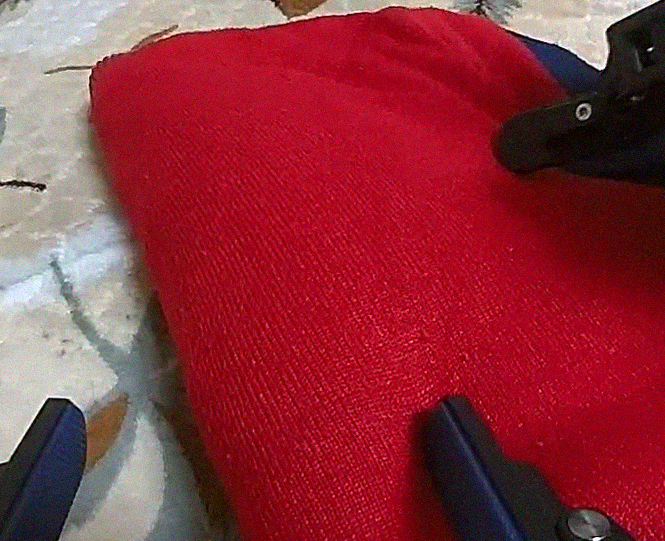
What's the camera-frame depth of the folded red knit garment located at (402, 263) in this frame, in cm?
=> 14.7 cm
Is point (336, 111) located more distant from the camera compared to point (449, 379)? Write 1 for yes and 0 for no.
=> 1
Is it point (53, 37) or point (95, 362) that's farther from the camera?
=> point (53, 37)
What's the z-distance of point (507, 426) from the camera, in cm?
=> 12.1 cm
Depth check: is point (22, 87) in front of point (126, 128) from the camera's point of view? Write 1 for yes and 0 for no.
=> 0
